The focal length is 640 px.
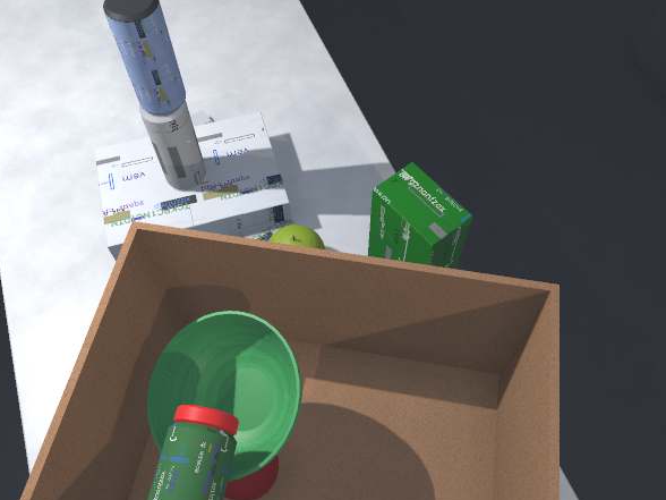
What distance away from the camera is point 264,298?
2.257 feet

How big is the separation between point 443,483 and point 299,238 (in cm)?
32.2

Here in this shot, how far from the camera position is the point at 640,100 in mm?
1906

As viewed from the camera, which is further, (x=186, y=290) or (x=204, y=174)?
(x=204, y=174)

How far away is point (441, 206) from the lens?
0.68 metres

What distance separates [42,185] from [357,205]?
447 millimetres

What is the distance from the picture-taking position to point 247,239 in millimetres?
596

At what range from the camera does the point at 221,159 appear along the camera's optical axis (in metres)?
0.85

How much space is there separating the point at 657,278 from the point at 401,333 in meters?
1.16

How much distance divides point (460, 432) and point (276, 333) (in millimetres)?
258

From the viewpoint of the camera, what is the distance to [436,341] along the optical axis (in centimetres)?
70.4

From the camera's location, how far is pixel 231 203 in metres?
0.82

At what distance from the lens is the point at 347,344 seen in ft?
2.48

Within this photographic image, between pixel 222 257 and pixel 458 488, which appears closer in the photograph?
pixel 222 257

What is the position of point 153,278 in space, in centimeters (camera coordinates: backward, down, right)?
(-66.3, 2.9, -18.7)

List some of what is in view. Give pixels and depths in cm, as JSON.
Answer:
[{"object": "bowl", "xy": [232, 382], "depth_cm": 66.6}, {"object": "can", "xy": [176, 146], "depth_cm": 75.2}, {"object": "box", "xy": [417, 221], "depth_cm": 67.5}]

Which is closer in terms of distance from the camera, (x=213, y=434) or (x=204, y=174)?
(x=213, y=434)

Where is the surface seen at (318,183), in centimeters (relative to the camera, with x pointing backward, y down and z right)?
(-90.2, -9.5, -2.0)
